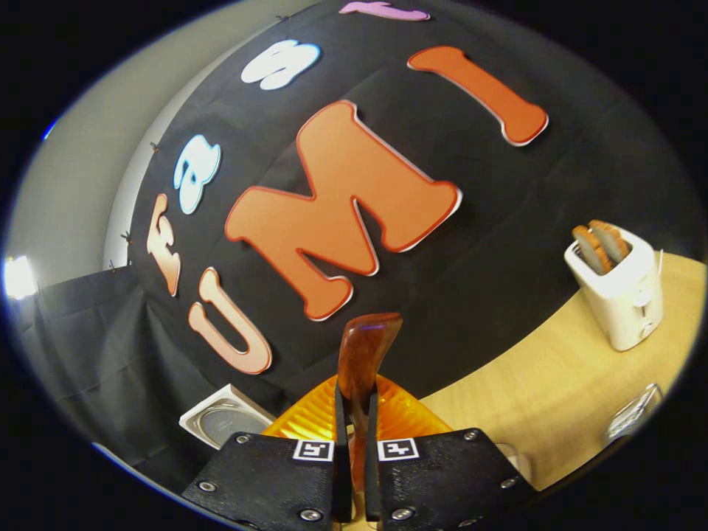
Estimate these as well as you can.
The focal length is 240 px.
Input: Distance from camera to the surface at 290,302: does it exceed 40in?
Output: Nope
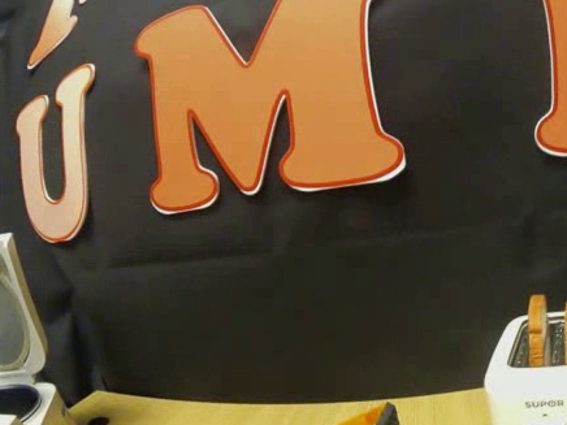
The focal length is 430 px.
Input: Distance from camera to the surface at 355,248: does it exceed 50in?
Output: Nope
